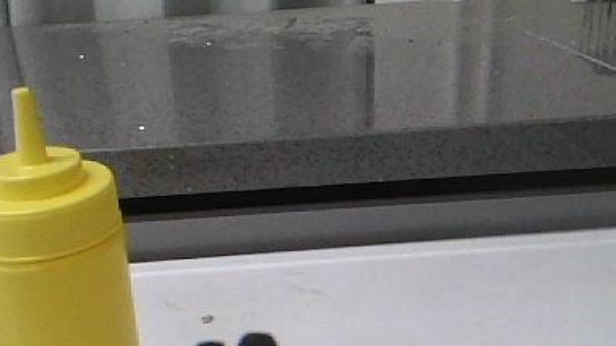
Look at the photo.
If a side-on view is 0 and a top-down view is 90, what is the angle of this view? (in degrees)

21°

